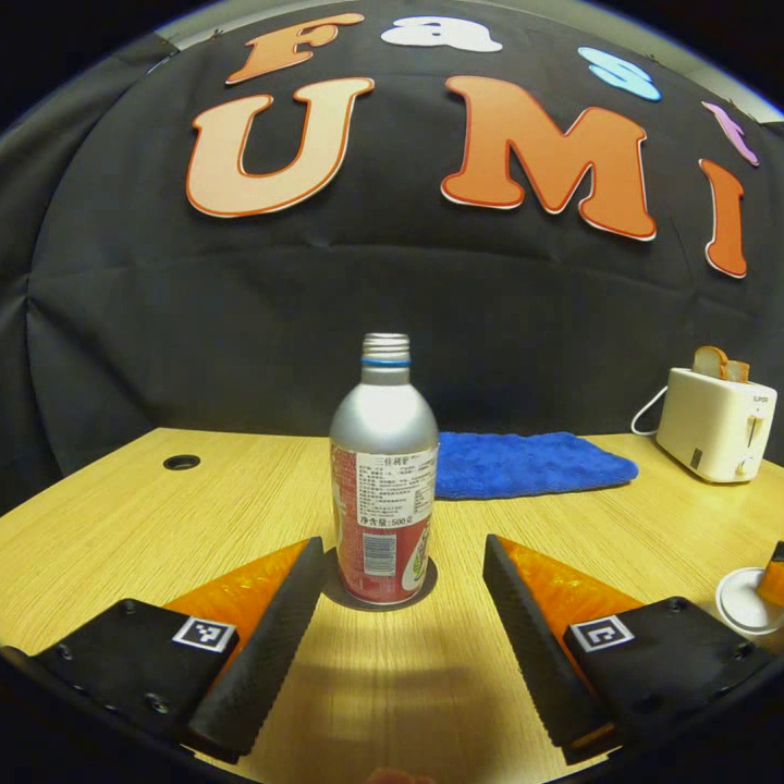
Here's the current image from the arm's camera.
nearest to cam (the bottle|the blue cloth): the bottle
